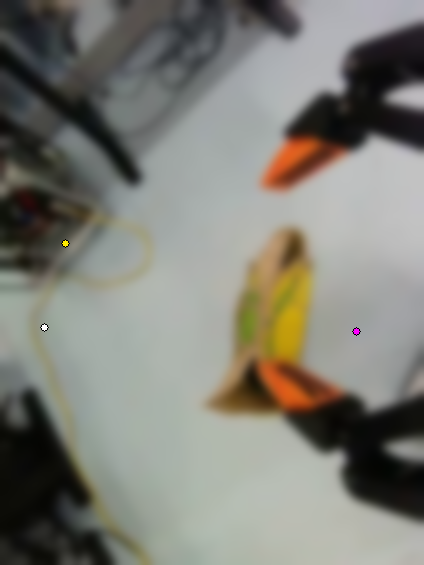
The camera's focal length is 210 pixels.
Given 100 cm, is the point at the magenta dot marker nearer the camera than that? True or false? true
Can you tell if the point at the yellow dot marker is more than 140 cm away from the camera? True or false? false
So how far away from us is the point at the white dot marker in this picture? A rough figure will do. 104 cm
